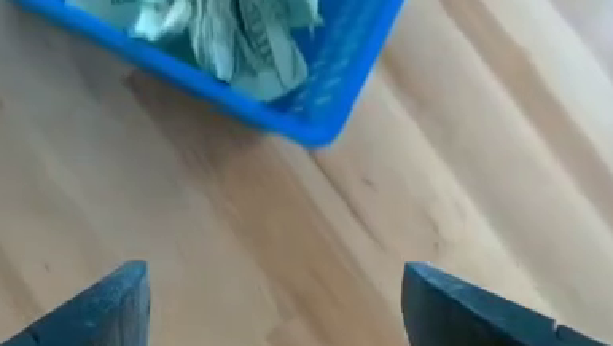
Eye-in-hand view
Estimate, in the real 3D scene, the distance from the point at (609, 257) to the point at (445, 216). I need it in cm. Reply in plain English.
The point at (609, 257) and the point at (445, 216) sit about 7.8 cm from each other.
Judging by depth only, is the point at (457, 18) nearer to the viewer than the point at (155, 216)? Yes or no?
No
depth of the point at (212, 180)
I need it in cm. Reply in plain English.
From the lens, the point at (212, 180) is about 20.7 cm away.
